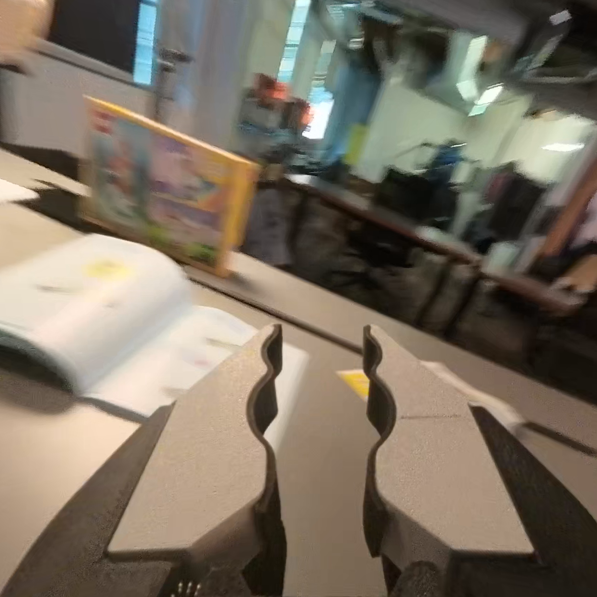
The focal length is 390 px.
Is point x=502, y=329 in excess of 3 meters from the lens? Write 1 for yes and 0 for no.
1

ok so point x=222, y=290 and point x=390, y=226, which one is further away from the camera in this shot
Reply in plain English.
Point x=390, y=226 lies farther out.

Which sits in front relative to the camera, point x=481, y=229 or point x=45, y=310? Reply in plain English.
Point x=45, y=310 is in front.

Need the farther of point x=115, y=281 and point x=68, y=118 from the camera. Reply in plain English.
It would be point x=68, y=118.

